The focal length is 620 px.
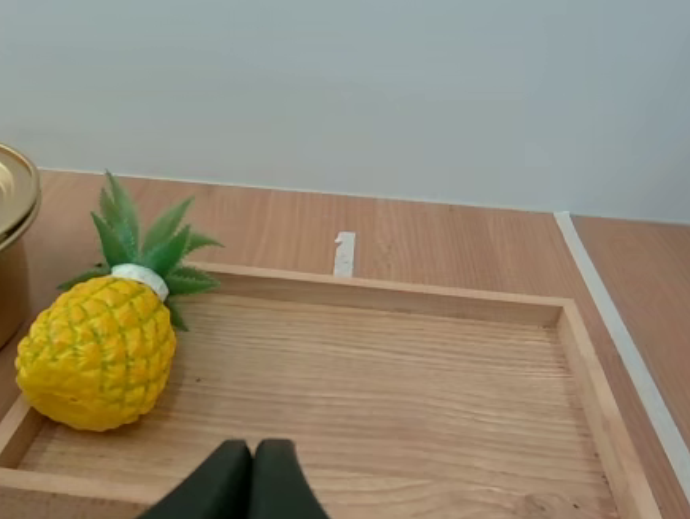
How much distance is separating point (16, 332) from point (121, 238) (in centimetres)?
8.6

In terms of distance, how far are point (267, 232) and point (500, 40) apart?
0.20 m

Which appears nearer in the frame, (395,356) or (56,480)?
(56,480)

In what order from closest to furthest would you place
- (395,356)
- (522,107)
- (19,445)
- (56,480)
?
(56,480), (19,445), (395,356), (522,107)

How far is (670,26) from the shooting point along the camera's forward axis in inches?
16.14

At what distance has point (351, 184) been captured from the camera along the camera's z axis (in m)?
0.48

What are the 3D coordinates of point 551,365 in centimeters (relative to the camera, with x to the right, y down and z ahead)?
(10.7, 5.6, 32.0)

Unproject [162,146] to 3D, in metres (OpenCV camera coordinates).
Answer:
(-0.140, -0.086, 0.474)

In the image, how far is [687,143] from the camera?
45.2 cm

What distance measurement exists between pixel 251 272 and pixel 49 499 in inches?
6.33

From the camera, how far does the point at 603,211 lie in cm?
48.4

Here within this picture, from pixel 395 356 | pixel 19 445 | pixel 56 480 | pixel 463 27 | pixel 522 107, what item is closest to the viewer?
pixel 56 480

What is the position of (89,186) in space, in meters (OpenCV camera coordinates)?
(-0.197, -0.056, 0.470)

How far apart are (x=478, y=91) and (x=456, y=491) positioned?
0.29 metres

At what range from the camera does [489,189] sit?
1.573 ft

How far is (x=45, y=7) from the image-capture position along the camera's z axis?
0.42m

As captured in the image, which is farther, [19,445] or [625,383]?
[625,383]

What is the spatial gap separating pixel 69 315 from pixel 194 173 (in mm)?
265

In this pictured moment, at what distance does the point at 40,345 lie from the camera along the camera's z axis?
229mm

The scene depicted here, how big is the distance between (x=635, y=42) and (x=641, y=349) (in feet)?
0.68

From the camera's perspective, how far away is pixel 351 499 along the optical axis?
24.1 centimetres

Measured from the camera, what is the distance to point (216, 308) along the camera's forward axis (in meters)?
0.34

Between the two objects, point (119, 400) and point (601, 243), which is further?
point (601, 243)
